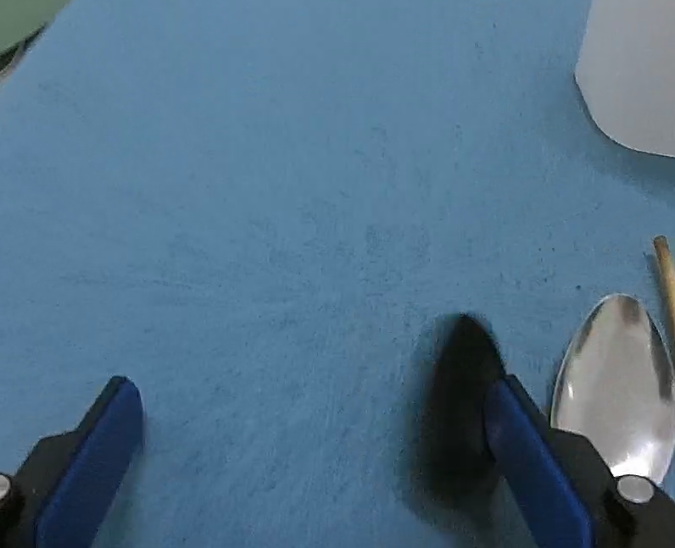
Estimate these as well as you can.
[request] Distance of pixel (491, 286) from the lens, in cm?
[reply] 14.8
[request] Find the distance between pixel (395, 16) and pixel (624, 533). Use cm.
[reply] 23.7
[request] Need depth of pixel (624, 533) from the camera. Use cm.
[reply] 6.6
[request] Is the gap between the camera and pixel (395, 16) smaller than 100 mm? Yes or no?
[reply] no
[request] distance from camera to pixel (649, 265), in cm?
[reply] 15.2
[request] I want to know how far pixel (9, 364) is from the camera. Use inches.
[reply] 5.1
